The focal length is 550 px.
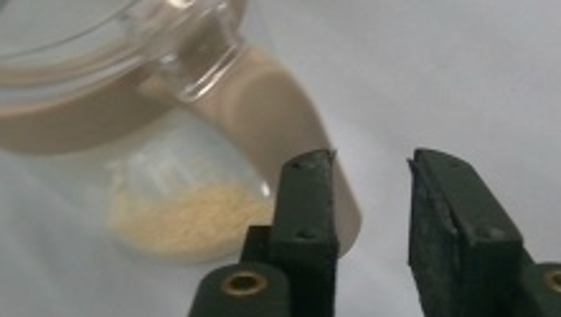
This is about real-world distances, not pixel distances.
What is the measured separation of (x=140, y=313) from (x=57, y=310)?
0.105ft

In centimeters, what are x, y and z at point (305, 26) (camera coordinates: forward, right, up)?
(23.1, 1.1, 5.5)

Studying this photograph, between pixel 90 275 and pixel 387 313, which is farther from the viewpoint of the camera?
pixel 90 275

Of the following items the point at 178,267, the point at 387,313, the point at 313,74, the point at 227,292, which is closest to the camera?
the point at 227,292

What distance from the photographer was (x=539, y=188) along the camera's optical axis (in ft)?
0.549

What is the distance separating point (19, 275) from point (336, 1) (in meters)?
0.163

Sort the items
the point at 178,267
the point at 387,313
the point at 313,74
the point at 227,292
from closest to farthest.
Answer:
1. the point at 227,292
2. the point at 387,313
3. the point at 178,267
4. the point at 313,74

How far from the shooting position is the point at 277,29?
0.235 m

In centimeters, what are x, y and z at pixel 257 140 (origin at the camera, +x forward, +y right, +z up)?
(9.7, -0.4, 0.3)

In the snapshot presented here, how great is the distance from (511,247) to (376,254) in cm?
10.4

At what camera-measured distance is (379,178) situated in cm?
18.6

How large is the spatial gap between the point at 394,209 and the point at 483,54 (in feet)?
0.230

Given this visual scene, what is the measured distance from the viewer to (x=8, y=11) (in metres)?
0.153

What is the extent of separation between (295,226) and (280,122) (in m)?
0.023

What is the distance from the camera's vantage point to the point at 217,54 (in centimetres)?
11.0

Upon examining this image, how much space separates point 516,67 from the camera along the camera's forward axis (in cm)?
19.3

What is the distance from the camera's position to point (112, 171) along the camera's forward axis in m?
0.220

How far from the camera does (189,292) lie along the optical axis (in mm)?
185

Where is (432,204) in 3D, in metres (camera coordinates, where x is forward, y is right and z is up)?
(0.086, 0.024, -0.007)

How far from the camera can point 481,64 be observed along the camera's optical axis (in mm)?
197

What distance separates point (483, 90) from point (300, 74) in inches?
2.75
